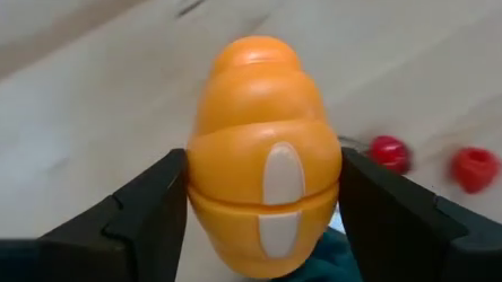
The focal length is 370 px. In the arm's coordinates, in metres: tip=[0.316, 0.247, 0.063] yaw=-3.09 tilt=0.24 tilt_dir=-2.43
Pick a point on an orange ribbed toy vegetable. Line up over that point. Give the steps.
Orange ribbed toy vegetable: pixel (264, 150)
Going straight down, the gripper lands at: (269, 168)
Gap right in the image ~ -0.006 m
Gap up in the image ~ 0.013 m
Image right, in the arm's axes = (cos(yaw), sin(yaw)) = (cos(-3.09), sin(-3.09)) = (-0.999, -0.052)
Image up, in the arm's axes = (-sin(yaw), cos(yaw)) = (0.052, -0.999)
Move = gap right * image right + gap up * image up = -0.006 * (-0.999, -0.052) + 0.013 * (0.052, -0.999) = (0.007, -0.013) m
Goal = tip + move = (0.316, 0.247) + (0.007, -0.013) = (0.323, 0.234) m
Distance to move = sqrt(0.007**2 + (-0.013)**2) = 0.015 m
Lined up to begin with (within 0.02 m)? 0.015 < 0.02, so yes
